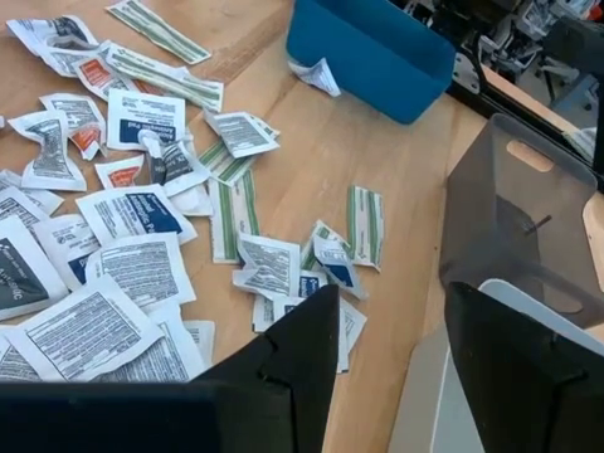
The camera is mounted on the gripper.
What tool-frame translation puts the tip on the small packet @ (86, 118)?
Options: 19.6 centimetres to the left, 2.9 centimetres up, 19.3 centimetres forward | 19.6 centimetres to the right, 2.9 centimetres up, 19.3 centimetres forward | 19.6 centimetres to the left, 2.9 centimetres down, 19.3 centimetres forward | 19.6 centimetres to the right, 2.9 centimetres down, 19.3 centimetres forward
19.6 centimetres to the left, 2.9 centimetres up, 19.3 centimetres forward
how far from the white printed packet @ (13, 287) are the gripper tips right now
Options: 20.2 centimetres | 31.4 centimetres
20.2 centimetres
What forward distance along the gripper's pointing direction separates the fingertips from the blue bin @ (390, 58)?
Options: 36.0 centimetres | 19.4 centimetres
36.0 centimetres
Do the fingers need to come up or go down in the wrist cam's view to aim at the blue bin @ (390, 58)?
Options: up | down
up
